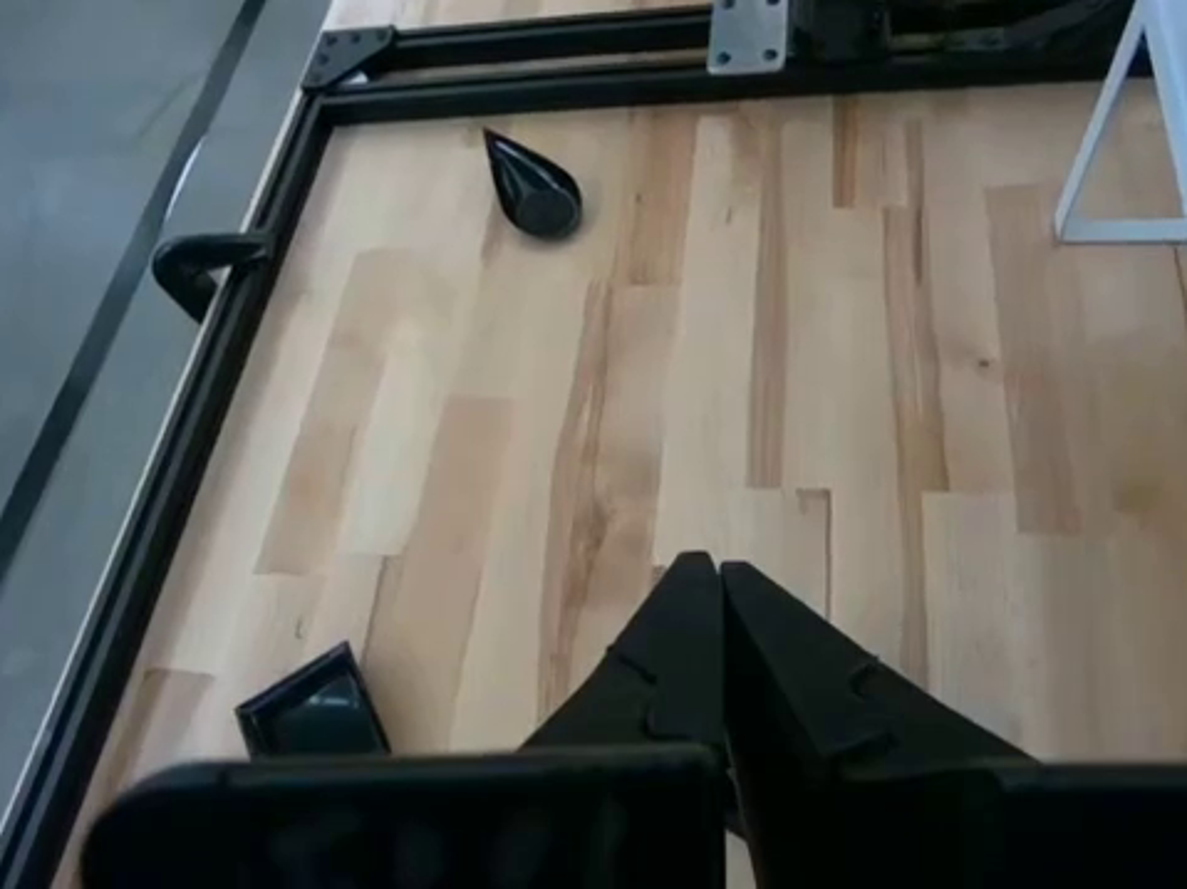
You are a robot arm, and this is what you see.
Tell me if the glossy black teardrop-shaped mini plate located at (538, 194) is wider than 10 cm. True or false?
false
Compute the depth of the glossy black teardrop-shaped mini plate located at (538, 194) in camera coordinates. I need it in centimetres.
50.5
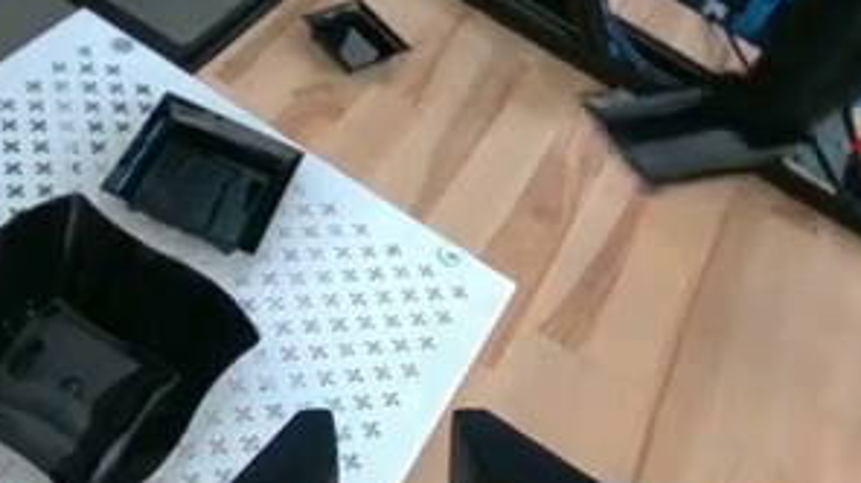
Tell me if the glossy black mini plate located at (202, 176) is wider than 4.2 cm. True or false?
true
Compute the depth of the glossy black mini plate located at (202, 176) in camera coordinates. I need it in centimetres.
37.5
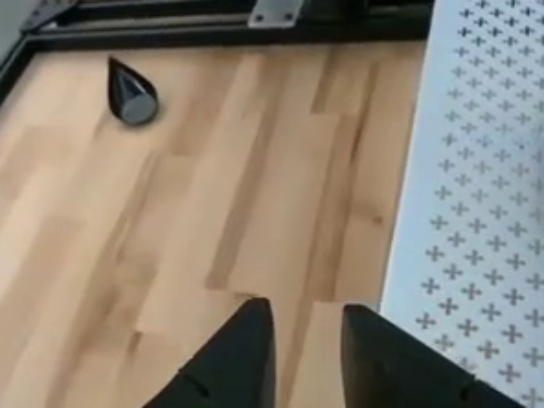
Tell me if the black teardrop-shaped mini plate located at (131, 89) is wider than 10 cm. True or false?
false
Compute the depth of the black teardrop-shaped mini plate located at (131, 89) in camera coordinates. I need it in centimetres.
59.8
